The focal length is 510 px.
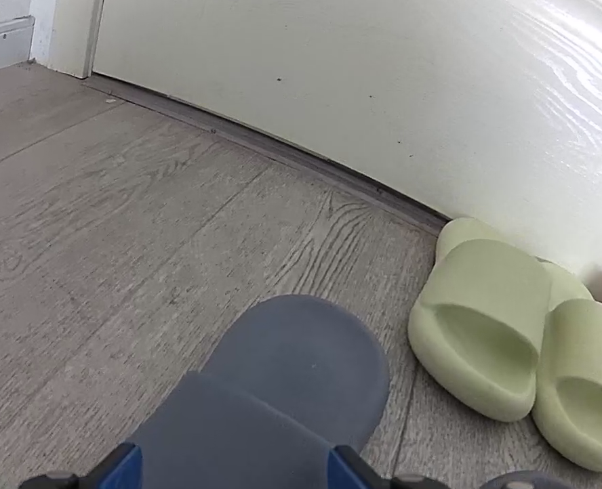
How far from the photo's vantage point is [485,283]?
0.36 m

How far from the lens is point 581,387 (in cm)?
33.9

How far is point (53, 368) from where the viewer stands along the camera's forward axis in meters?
0.25

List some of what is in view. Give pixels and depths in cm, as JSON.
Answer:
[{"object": "pale door", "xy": [467, 29], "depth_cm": 45.3}]

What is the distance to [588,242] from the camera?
50.2 centimetres

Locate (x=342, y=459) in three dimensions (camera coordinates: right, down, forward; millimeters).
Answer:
(12, 56, 124)

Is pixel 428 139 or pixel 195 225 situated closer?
pixel 195 225

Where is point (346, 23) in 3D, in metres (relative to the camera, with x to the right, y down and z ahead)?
(0.052, -0.230, 0.486)

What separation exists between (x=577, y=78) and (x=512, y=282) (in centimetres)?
24.0

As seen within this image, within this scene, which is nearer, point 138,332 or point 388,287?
point 138,332

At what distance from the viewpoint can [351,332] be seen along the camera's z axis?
0.28 meters

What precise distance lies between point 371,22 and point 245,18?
0.14 meters

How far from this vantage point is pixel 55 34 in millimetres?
569

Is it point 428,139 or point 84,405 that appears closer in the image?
point 84,405

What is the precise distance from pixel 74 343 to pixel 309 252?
215mm

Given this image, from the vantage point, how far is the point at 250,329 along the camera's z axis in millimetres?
268

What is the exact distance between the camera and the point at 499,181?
51.0cm
